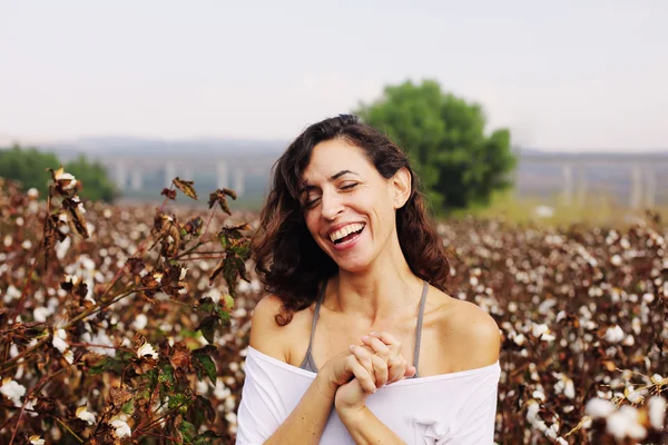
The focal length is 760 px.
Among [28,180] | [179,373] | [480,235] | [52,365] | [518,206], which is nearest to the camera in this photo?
[179,373]

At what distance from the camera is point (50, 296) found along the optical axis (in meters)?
4.24

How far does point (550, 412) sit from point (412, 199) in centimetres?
77

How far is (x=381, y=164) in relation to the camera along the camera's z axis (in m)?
2.11

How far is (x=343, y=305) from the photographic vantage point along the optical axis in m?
2.18

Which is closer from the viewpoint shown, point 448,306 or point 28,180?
point 448,306

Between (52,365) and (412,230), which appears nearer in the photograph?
(412,230)

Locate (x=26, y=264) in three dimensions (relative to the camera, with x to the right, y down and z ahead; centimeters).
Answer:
(-211, 29, 522)

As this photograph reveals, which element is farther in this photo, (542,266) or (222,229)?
(542,266)

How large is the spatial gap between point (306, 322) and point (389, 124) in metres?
28.4

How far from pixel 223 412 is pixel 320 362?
1534mm

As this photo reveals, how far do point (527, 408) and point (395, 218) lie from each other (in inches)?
33.8

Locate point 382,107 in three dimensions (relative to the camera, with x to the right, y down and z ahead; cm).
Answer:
(200, -476, 3148)

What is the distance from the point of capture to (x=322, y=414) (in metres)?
1.91

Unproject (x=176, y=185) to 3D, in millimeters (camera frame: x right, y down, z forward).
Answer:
(-509, -121, 2465)

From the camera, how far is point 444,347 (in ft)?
6.60

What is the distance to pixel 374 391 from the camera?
1846 millimetres

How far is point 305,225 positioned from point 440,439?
2.44 feet

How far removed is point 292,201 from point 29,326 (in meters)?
0.80

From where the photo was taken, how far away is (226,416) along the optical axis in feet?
11.0

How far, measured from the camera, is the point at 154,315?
353 centimetres

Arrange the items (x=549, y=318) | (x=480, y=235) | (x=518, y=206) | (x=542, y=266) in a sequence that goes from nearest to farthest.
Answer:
(x=549, y=318) < (x=542, y=266) < (x=480, y=235) < (x=518, y=206)

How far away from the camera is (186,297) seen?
198 inches
